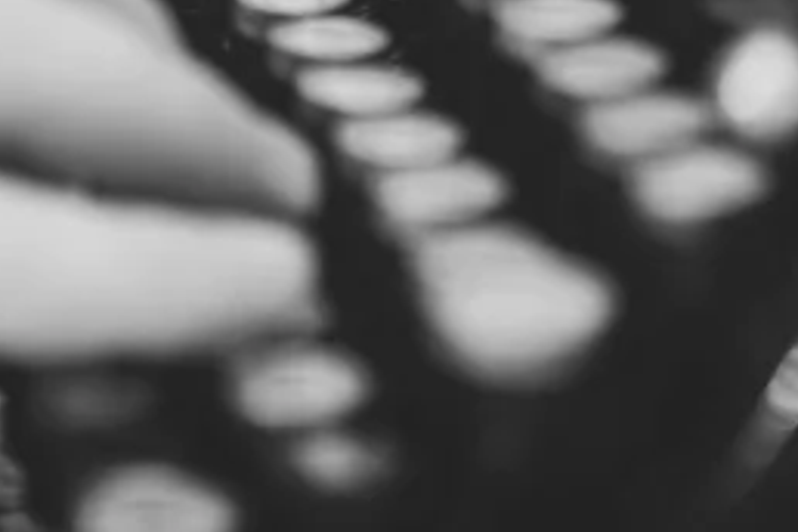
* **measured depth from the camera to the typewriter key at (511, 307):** 0.278 metres
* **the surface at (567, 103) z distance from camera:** 0.300 metres
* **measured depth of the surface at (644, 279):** 0.285 metres
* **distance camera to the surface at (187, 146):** 0.270 metres
